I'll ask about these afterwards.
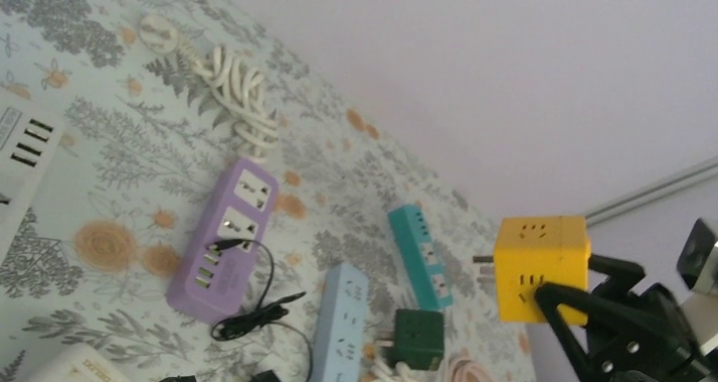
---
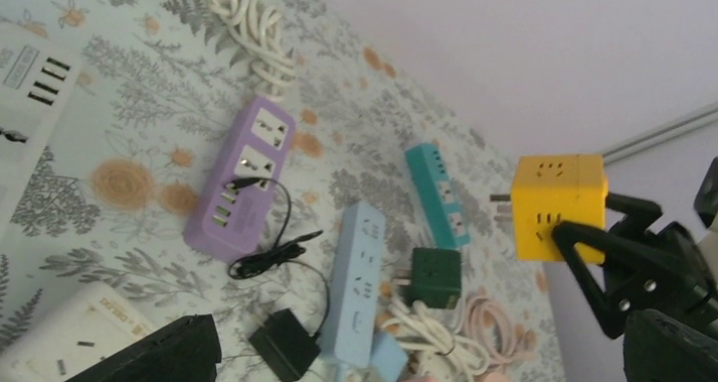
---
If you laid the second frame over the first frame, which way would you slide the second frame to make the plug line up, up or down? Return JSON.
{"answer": "down"}
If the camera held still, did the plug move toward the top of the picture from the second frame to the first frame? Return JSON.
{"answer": "no"}
